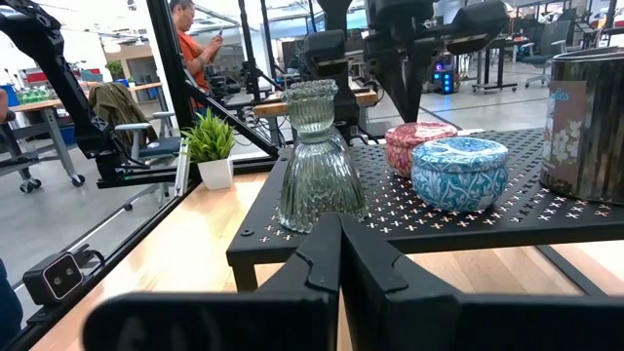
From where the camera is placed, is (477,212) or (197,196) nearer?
(477,212)

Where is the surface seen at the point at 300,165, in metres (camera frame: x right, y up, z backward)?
(-0.007, 0.008, -0.214)

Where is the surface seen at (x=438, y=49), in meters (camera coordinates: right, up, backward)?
(0.127, 0.127, -0.314)

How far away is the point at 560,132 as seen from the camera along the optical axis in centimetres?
20.4

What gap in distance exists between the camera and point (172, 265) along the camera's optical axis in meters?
0.427

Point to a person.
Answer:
(185, 39)

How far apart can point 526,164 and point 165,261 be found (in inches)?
17.41

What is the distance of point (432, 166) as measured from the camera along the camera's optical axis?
0.203 metres

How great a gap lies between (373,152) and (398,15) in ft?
0.453

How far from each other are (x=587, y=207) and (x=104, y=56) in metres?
4.464

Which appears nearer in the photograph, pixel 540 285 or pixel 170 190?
pixel 540 285

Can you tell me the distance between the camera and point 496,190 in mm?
194

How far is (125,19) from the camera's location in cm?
359.8

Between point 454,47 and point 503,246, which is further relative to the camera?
point 454,47

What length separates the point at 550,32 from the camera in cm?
331.0

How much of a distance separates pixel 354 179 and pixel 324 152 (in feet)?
0.093

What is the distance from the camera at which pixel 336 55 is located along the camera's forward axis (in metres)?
0.339

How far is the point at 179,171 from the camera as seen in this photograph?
67.7 cm
